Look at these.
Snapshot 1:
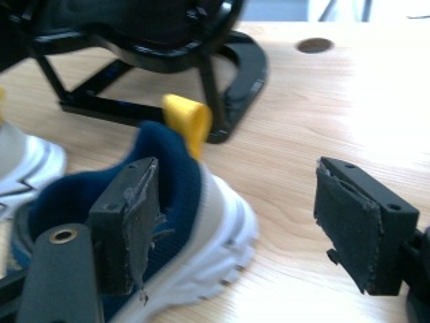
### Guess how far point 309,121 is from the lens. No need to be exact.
300 mm

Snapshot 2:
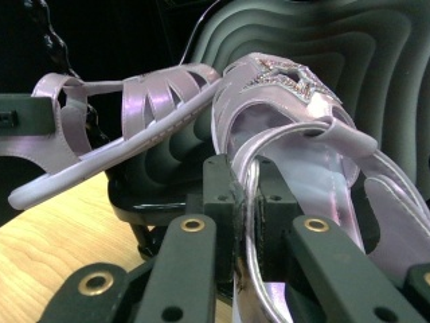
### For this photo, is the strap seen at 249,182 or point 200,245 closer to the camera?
point 200,245

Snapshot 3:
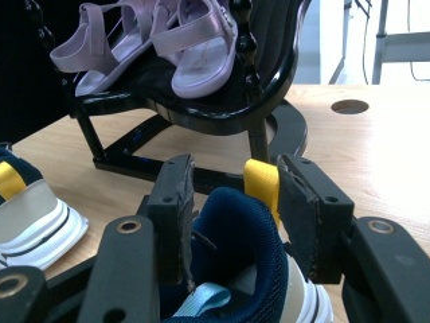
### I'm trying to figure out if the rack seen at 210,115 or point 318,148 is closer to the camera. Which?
the rack seen at 210,115

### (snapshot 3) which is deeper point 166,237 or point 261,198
point 261,198

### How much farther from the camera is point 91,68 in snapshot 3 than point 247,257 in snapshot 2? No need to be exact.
221 mm

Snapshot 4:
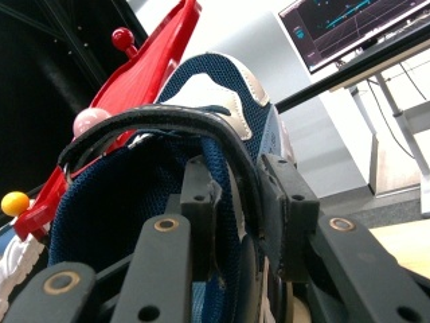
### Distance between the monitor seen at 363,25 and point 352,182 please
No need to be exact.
843 mm

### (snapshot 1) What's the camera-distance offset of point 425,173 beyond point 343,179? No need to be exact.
145 mm

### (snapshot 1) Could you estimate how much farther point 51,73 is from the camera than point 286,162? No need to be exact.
111 mm

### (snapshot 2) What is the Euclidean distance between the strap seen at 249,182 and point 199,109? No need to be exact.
114 mm

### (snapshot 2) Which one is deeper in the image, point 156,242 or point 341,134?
point 156,242

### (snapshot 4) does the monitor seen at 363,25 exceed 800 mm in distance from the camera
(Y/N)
Y

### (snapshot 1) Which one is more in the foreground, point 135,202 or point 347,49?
point 135,202

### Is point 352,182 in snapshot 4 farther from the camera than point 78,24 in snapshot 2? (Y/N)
Y

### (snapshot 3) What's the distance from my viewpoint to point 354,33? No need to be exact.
2192 mm

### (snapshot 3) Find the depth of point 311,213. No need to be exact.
77 mm

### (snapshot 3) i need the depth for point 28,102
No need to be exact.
1068 mm

